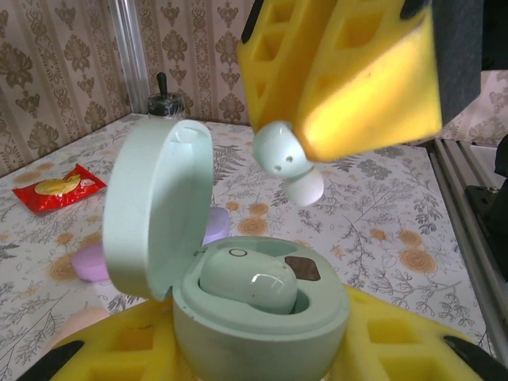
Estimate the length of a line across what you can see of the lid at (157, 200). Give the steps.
Physical size ≈ 3.5 cm
Edge pixels: (142, 297), (171, 119)
Size in the image = √((171 - 142)² + (297 - 119)²) = 180 px
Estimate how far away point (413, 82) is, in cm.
7.2
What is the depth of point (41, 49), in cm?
57.0
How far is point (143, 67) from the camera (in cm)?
78.4
